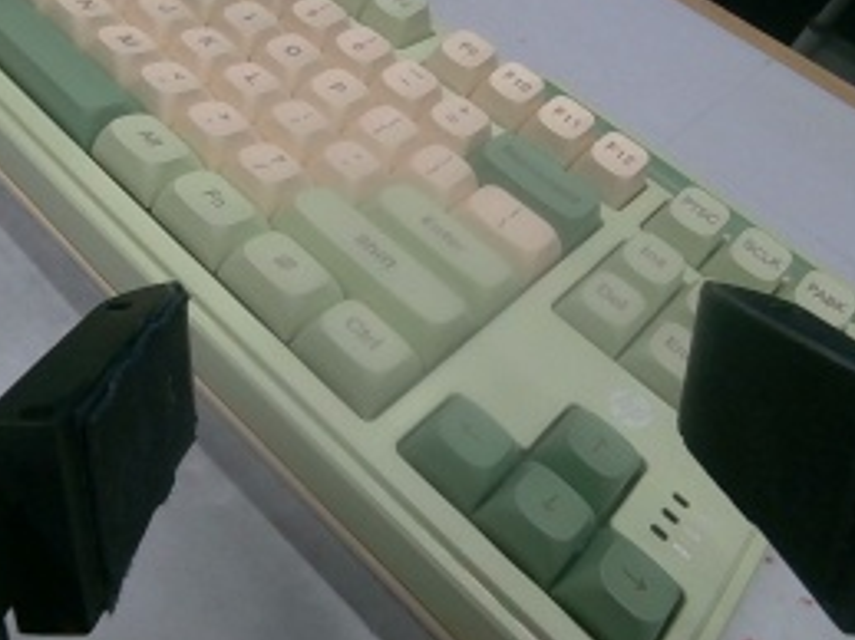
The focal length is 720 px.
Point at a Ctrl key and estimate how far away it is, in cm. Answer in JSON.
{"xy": [354, 351], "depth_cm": 14.3}
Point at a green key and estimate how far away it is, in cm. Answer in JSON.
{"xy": [21, 37], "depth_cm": 18.0}
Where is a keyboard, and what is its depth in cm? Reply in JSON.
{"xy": [437, 249], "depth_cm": 16.6}
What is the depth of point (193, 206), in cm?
15.7
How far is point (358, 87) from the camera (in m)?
0.199
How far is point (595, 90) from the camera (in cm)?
31.0
